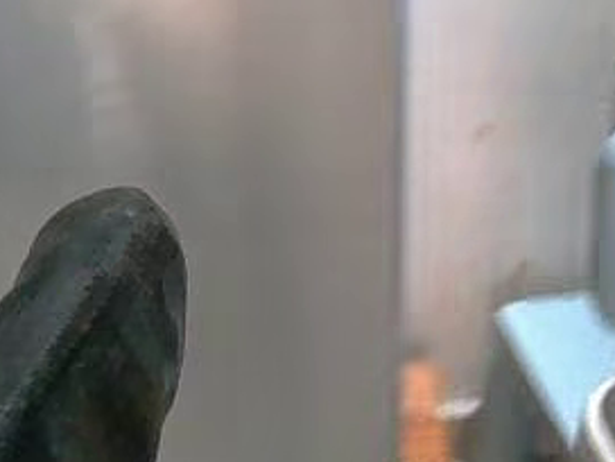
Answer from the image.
larger camera distance the spot at (209, 112) or the spot at (120, 238) - The spot at (209, 112).
distance from the spot at (358, 302) to the spot at (392, 173) - 0.09 meters.
far object the spot at (358, 302) vs the spot at (516, 408) - The spot at (516, 408).
est. distance the spot at (516, 408) to the spot at (120, 238) - 1.01 meters.
the spot at (516, 447) z distance from camera - 1.07 meters.
the spot at (392, 173) depth (from camera) - 0.56 meters.
